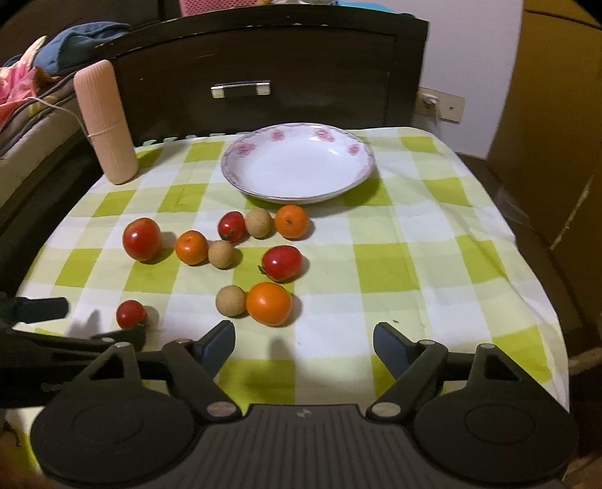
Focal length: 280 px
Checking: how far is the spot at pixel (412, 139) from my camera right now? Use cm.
39.7 centimeters
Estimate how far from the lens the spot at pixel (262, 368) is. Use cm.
19.5 centimeters
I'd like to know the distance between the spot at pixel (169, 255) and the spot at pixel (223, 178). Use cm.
13.8 centimeters
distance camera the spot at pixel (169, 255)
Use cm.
26.4 centimeters
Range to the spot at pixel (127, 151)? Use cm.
32.7 centimeters
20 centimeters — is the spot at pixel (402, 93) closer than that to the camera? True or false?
False
